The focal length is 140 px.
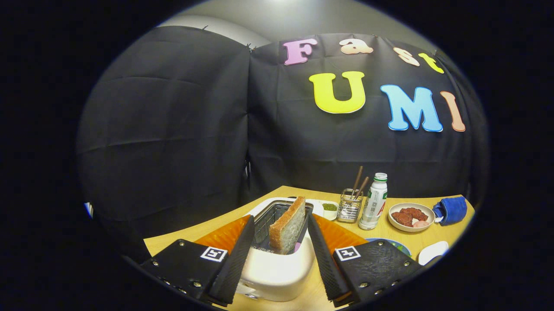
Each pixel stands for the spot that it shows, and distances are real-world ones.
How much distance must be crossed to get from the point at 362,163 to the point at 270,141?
22.80 inches

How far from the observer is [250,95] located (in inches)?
37.36

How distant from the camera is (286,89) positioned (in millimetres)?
806

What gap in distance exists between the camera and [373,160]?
0.61 meters

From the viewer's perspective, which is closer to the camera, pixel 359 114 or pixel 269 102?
pixel 359 114

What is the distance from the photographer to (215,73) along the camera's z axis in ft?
2.18

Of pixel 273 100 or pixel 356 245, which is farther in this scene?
pixel 273 100

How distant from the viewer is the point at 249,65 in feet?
2.92

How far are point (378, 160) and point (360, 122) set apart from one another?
0.24m

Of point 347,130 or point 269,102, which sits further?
point 269,102

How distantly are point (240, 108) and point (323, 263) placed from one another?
1017 mm

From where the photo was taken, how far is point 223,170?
2.736 feet

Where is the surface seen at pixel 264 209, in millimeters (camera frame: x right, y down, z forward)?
(-29, 97, 236)

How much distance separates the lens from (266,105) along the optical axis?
89.0 centimetres

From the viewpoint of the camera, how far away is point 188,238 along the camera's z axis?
0.32 m

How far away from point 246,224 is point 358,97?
81.0cm

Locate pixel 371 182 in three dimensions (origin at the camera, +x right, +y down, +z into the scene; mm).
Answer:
(471, 131, 626)

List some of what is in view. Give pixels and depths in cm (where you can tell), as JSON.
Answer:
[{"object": "pale bowl", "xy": [411, 217]}, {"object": "upright white bottle", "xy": [374, 202], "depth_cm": 32.6}, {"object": "wire holder", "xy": [349, 206]}, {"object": "rolled blue cloth", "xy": [451, 210]}, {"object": "wooden table", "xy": [437, 237]}]
